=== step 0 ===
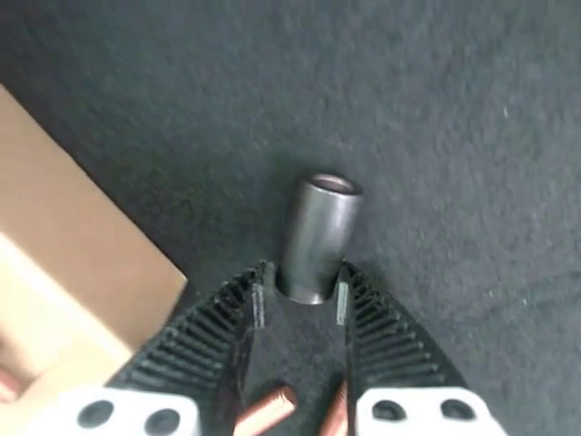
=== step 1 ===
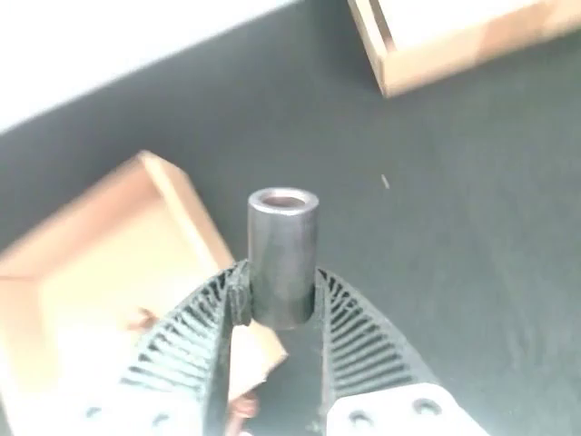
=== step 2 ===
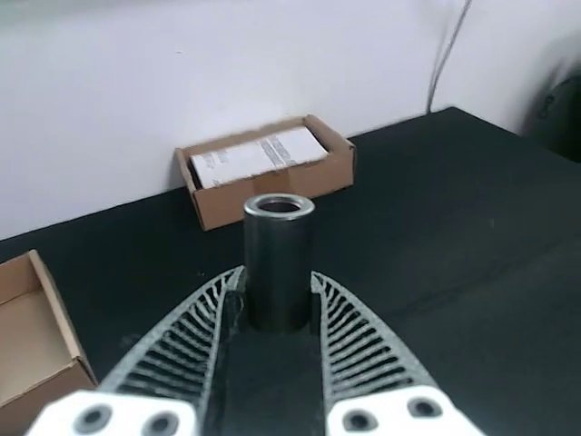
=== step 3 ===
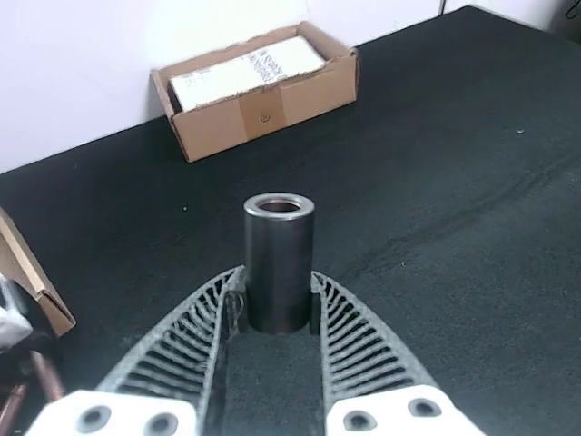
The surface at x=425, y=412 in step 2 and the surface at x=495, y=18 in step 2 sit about 66 cm from each other.
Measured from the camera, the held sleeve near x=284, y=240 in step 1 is 11 cm away.
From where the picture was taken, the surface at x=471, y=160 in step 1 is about 24 cm away.
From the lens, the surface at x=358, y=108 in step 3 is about 41 cm away.
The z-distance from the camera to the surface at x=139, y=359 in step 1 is 9 cm.
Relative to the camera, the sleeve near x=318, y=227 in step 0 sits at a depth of 12 cm.
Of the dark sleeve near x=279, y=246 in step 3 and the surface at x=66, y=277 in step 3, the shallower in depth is the dark sleeve near x=279, y=246 in step 3.
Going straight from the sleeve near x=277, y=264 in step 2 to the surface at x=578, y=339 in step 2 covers 27 cm.
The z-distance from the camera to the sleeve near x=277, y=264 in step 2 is 12 cm.
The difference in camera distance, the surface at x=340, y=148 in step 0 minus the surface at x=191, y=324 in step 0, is 3 cm.
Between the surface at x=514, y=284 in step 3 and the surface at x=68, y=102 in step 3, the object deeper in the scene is the surface at x=68, y=102 in step 3.
